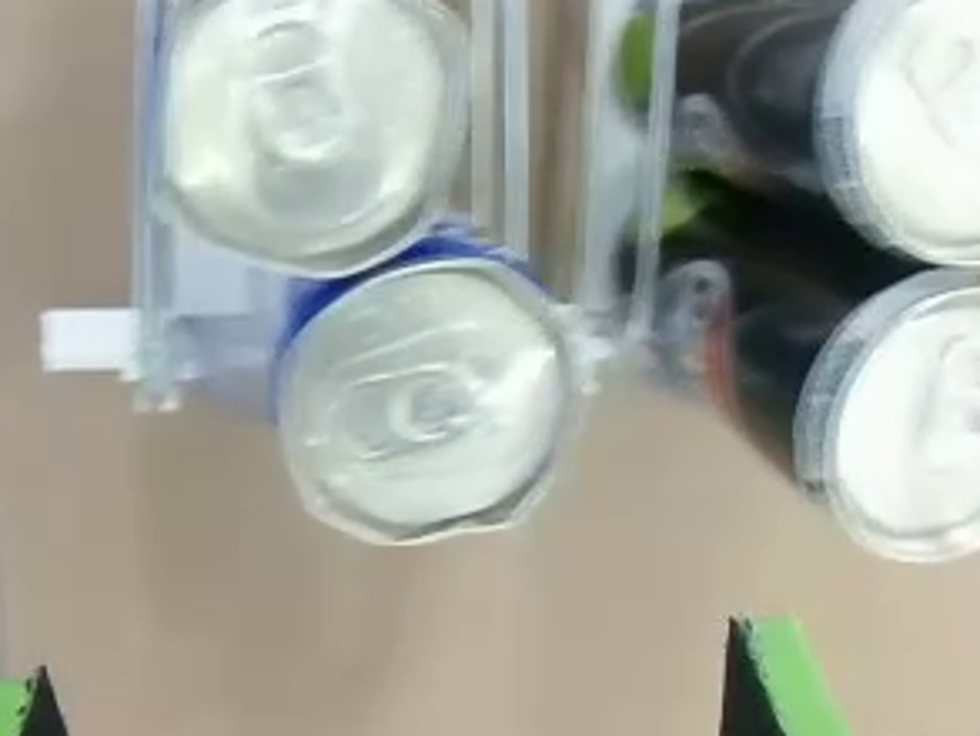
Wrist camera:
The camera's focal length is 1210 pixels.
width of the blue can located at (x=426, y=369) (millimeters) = 51
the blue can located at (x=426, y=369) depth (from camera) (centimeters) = 19.8
